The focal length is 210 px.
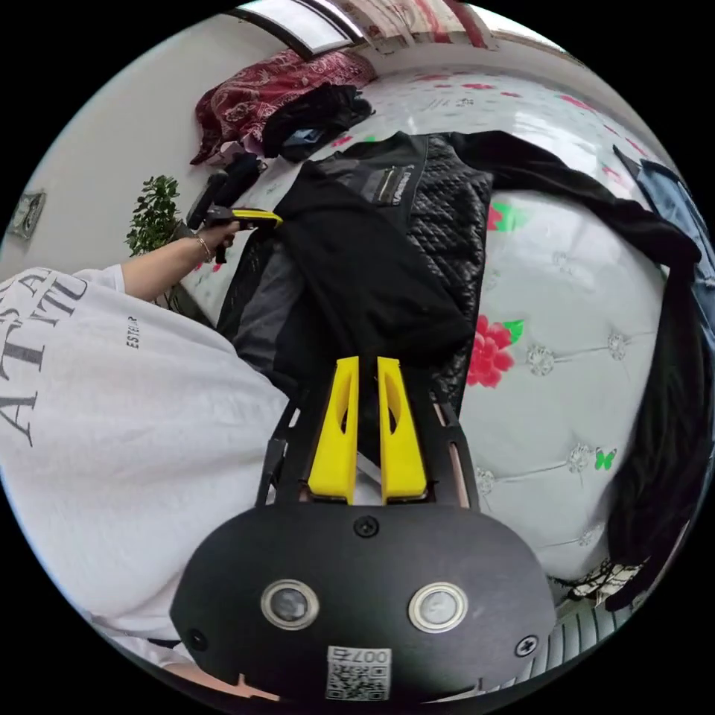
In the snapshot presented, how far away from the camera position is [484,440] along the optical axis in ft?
0.759

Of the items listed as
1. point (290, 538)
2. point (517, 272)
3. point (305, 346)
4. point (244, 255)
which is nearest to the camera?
point (290, 538)

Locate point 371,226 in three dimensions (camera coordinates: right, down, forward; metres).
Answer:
(0.022, -0.253, 0.332)

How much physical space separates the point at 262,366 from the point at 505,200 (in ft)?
1.879

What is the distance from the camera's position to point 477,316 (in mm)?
259

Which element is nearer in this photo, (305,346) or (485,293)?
(485,293)

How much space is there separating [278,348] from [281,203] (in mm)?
466

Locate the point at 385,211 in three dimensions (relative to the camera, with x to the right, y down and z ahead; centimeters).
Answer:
(5.1, -30.1, 34.4)

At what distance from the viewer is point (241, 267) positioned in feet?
1.732

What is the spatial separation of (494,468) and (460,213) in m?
0.383

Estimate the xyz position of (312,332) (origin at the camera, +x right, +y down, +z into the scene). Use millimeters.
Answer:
(-84, -58, 365)

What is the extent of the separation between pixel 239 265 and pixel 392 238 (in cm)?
49.0

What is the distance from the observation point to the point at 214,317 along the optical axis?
59.2 centimetres

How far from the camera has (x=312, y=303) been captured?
378 millimetres

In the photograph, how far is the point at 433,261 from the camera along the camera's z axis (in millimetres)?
291

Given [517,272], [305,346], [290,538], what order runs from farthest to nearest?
1. [305,346]
2. [517,272]
3. [290,538]

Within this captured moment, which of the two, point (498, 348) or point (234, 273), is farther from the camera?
point (234, 273)

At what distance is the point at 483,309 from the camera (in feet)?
0.841

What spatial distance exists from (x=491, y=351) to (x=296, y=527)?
285 mm

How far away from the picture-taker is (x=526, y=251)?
0.756 ft

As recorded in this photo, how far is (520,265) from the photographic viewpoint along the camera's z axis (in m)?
0.234

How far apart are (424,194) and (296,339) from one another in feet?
1.214

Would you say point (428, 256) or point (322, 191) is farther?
point (322, 191)
